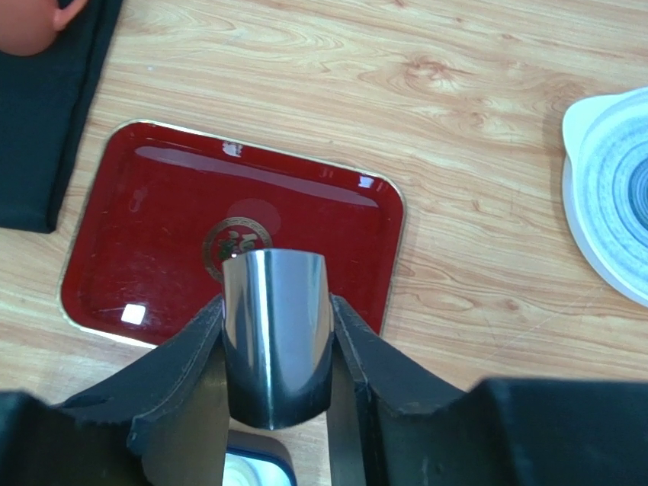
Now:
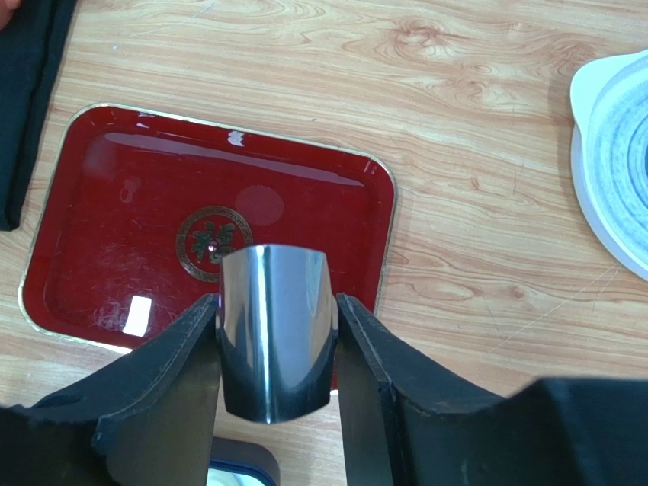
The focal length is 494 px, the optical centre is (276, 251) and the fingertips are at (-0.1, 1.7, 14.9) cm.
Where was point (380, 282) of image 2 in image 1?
[388, 292]
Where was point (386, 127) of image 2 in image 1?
[396, 151]
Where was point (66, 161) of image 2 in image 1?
[104, 171]
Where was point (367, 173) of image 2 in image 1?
[380, 192]
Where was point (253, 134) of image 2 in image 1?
[276, 153]
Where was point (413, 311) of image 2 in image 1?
[418, 320]
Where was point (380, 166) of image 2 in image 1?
[391, 186]
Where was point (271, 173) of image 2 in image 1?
[291, 189]
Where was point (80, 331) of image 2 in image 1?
[111, 329]
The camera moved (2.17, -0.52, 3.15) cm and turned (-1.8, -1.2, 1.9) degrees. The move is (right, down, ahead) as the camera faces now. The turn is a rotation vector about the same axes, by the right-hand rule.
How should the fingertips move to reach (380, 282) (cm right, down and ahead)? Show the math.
Same point in image 1: (388, 292)
Lens distortion: small
Without the rotation = (388, 292) rotated by (1.8, 1.2, -1.9) degrees = (400, 273)
Disparity in x = 400 − 380 = 20 px
Pixels from centre = 400 − 276 = 124 px
Depth = (focal length × move right − pixels from centre × move ahead) ÷ disparity = (494 × 2.17 − 124 × 3.15) ÷ 20 = (1071.98 − 390.6) ÷ 20 = 681.38 ÷ 20 = 34.1 cm
Right of the camera = (x − centre x) × depth ÷ focal length = (380 − 276) × 34.1 ÷ 494 = 7.2 cm
Down from the camera = (y − centre y) × depth ÷ focal length = (282 − 251) × 34.1 ÷ 494 = 2.1 cm
Offset = (right, down, depth) − fingertips = (7.2, 2.1, 34.1) − (-0.1, 1.7, 14.9) = (7.3, 0.4, 19.2) cm
Between the fingers? no
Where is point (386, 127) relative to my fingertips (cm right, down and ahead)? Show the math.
Same point in image 1: (396, 151)
Lens distortion: small
Without the rotation = (396, 151) rotated by (1.8, 1.2, -1.9) degrees = (404, 130)
Disparity in x = 404 − 386 = 18 px
Pixels from centre = 404 − 276 = 128 px
Depth = (focal length × move right − pixels from centre × move ahead) ÷ disparity = (494 × 2.17 − 128 × 3.15) ÷ 18 = (1071.98 − 403.2) ÷ 18 = 668.78 ÷ 18 = 37.2 cm
Right of the camera = (x − centre x) × depth ÷ focal length = (386 − 276) × 37.2 ÷ 494 = 8.3 cm
Down from the camera = (y − centre y) × depth ÷ focal length = (127 − 251) × 37.2 ÷ 494 = -9.3 cm
Offset = (right, down, depth) − fingertips = (8.3, -9.3, 37.2) − (-0.1, 1.7, 14.9) = (8.4, -11.0, 22.3) cm
Between the fingers? no
